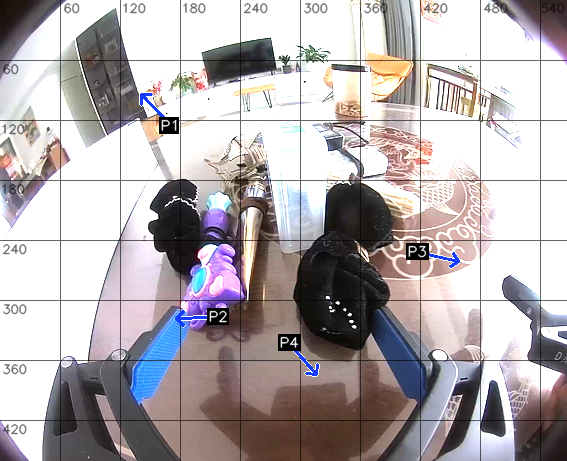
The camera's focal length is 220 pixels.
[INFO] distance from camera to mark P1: 2.014 metres
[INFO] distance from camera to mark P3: 0.144 metres
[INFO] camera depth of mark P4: 0.114 metres
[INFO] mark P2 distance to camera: 0.095 metres
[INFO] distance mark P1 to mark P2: 3.387 metres
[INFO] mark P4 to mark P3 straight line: 0.153 metres
